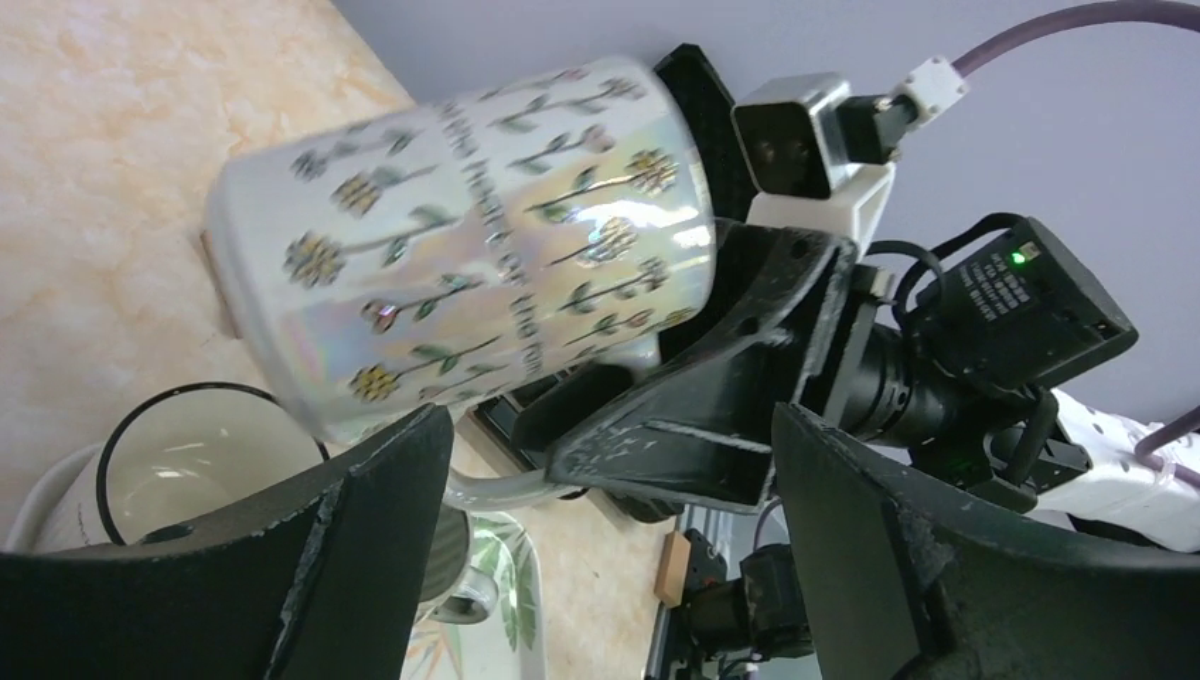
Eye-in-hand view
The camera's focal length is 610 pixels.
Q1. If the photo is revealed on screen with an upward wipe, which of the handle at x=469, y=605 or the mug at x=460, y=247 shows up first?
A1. the handle

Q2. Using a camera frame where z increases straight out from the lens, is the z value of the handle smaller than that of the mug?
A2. no

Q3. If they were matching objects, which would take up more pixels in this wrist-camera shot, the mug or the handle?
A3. the mug

